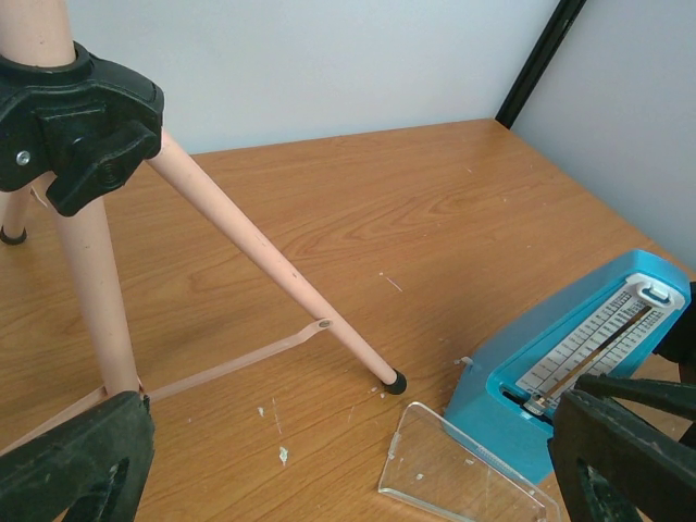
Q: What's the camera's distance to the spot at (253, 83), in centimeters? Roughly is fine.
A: Roughly 52 cm from the viewpoint.
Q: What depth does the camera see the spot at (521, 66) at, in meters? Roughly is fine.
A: The camera is 0.81 m from the spot at (521, 66).
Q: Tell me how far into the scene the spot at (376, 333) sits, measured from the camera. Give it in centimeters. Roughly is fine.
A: I'd estimate 42 cm.
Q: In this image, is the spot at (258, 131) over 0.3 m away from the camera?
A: yes
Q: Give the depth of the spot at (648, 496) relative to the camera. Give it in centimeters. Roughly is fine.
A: I'd say 6 cm.
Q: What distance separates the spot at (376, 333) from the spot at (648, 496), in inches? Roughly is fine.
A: roughly 14 in
